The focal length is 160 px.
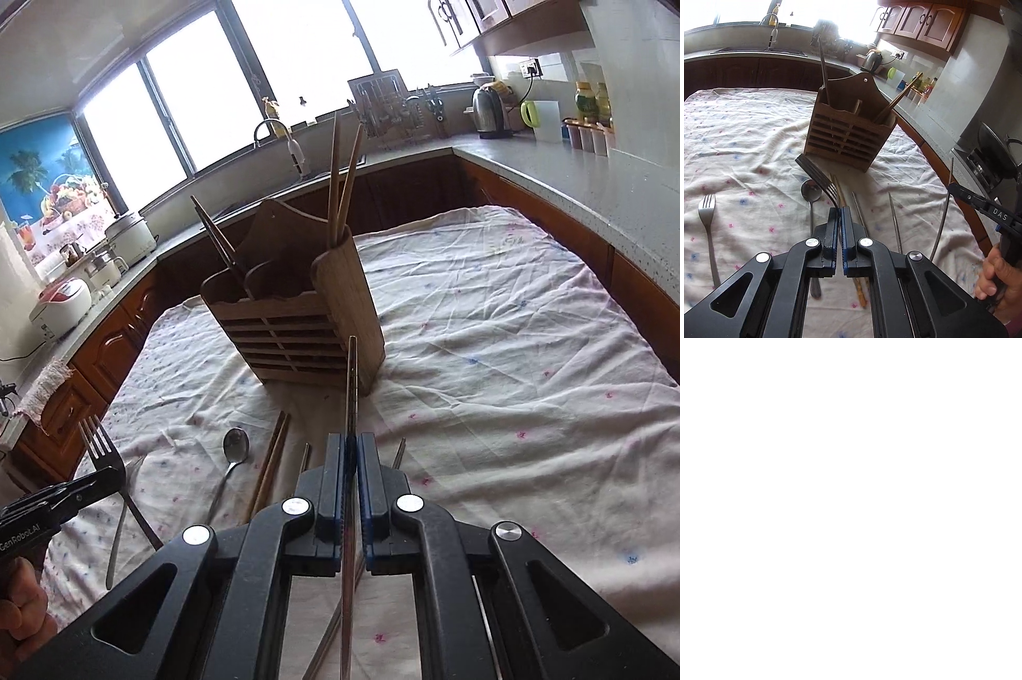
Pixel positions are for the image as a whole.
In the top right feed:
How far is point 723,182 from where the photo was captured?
7.60 inches

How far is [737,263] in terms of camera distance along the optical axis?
0.432 feet

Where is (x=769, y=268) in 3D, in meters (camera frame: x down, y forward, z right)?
(0.046, 0.057, -0.037)

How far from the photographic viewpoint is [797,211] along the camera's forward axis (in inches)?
8.79

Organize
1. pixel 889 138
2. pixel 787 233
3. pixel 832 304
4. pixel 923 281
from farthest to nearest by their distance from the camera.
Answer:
pixel 889 138 > pixel 787 233 > pixel 832 304 > pixel 923 281

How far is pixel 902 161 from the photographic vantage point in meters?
0.449

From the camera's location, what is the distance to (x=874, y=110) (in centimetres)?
31.2

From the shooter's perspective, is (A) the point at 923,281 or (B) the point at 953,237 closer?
(A) the point at 923,281

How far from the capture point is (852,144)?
0.304 m

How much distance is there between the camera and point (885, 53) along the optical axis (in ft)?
4.959

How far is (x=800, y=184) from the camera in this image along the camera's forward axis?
0.260 metres

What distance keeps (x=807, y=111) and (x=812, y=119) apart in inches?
8.16

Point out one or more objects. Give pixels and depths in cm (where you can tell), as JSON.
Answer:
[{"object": "wooden utensil holder", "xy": [845, 135], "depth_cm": 28.8}, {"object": "stove", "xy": [978, 167]}, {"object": "dark fork", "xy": [818, 179], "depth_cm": 11.5}, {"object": "spoon", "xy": [810, 192], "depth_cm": 24.9}, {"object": "sink", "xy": [762, 49]}]

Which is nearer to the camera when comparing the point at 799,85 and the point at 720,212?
the point at 720,212

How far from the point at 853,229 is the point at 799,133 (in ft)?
1.017

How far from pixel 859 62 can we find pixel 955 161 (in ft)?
4.797

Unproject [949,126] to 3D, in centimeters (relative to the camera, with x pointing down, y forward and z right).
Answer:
(-24.8, 79.2, 56.7)

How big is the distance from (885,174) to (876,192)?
0.226 ft
